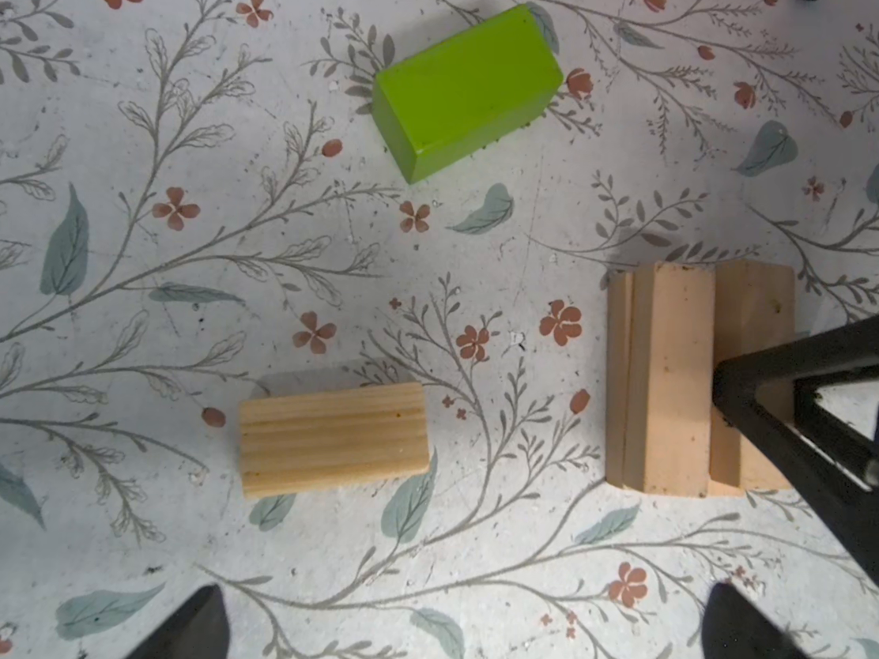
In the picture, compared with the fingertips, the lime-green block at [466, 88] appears higher.
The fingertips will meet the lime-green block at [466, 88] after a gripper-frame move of 0.003 meters right, 0.070 meters up and 0.133 meters forward.
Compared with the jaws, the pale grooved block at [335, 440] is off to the left.
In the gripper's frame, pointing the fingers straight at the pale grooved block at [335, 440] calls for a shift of 0.041 meters left and 0.026 meters down.
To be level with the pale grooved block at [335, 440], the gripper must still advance 0.079 meters.
